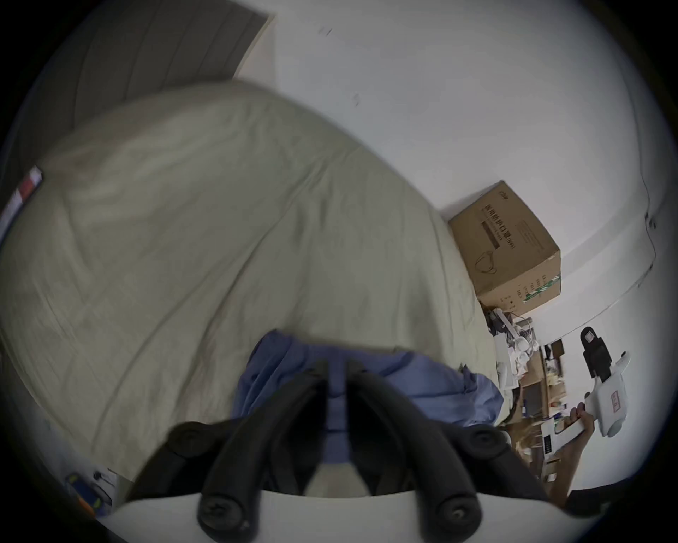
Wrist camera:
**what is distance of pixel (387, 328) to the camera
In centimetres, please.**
Roughly 31.7 cm.

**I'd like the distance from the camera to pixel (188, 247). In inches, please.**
7.2 in or so.

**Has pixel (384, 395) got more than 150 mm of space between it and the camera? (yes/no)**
no

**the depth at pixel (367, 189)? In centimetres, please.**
The depth is 55.2 cm.

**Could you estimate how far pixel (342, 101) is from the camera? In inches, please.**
Somewhere near 28.6 in.

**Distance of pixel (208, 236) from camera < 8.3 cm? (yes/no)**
no

